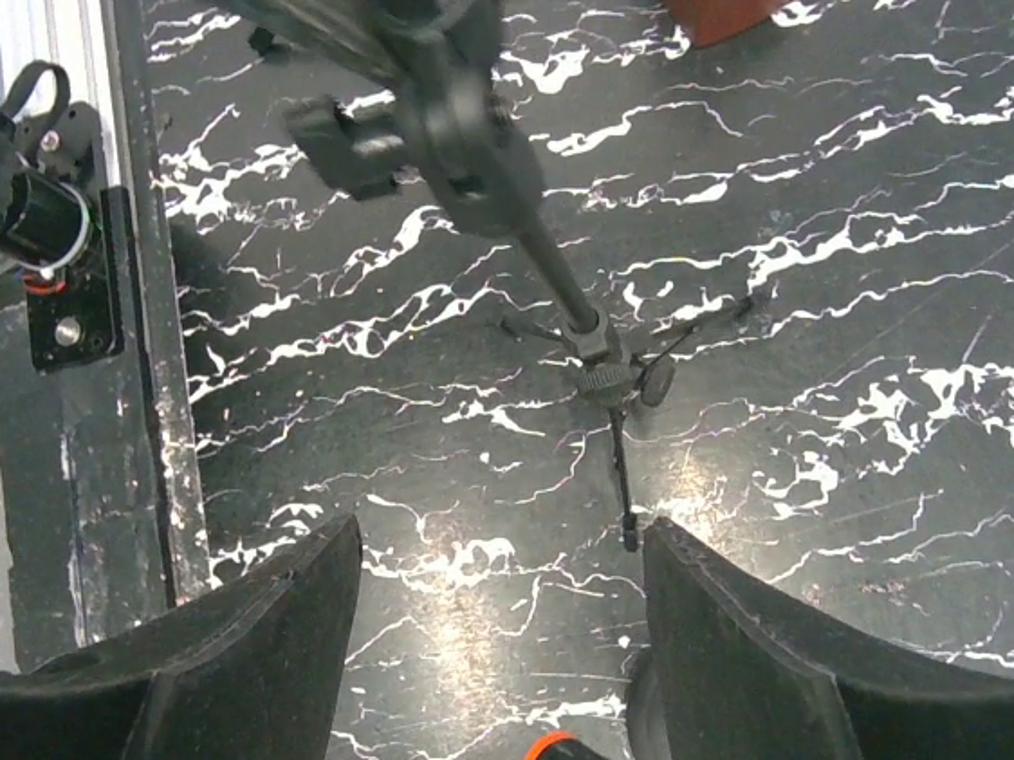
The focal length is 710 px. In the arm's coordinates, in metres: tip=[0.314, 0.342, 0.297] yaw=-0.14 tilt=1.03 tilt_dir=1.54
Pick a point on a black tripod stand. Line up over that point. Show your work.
Black tripod stand: pixel (430, 49)
Going straight down, the gripper lands at: (587, 547)
Error right in the picture ≈ -0.005 m
Error up in the picture ≈ 0.083 m
Picture right, in the arm's axes = (cos(yaw), sin(yaw)) = (cos(-0.14), sin(-0.14)) = (0.990, -0.140)
Picture up, in the arm's axes = (-sin(yaw), cos(yaw)) = (0.140, 0.990)
Move = error right × picture right + error up × picture up = -0.005 × (0.990, -0.140) + 0.083 × (0.140, 0.990) = (0.007, 0.083) m
Goal = tip + move = (0.314, 0.342) + (0.007, 0.083) = (0.321, 0.425) m
Length of the move = √(0.007² + 0.083²) = 0.083 m
Lined up before moving (within 0.02 m)? 0.083 ≥ 0.02, so no
